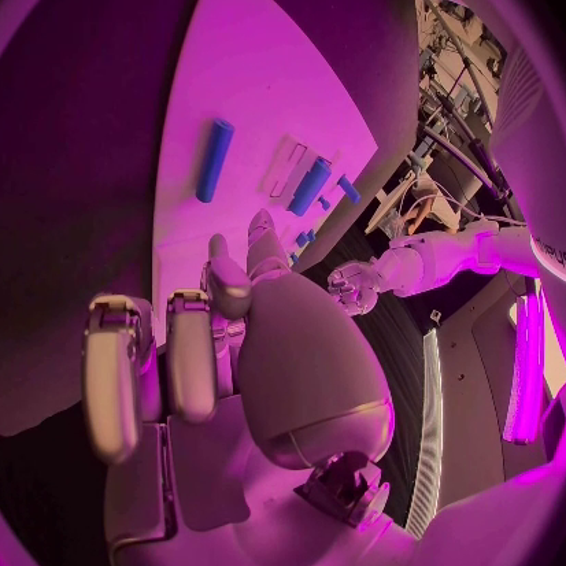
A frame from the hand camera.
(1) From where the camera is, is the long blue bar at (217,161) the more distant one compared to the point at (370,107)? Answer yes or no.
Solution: No.
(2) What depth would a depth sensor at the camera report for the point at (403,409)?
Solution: I'd say 56.3 inches.
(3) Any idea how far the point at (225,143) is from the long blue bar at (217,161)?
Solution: Best guess: 0.4 inches.
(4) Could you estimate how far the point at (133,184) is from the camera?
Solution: About 3.5 inches.
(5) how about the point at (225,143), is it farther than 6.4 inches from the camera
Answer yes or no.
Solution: No.
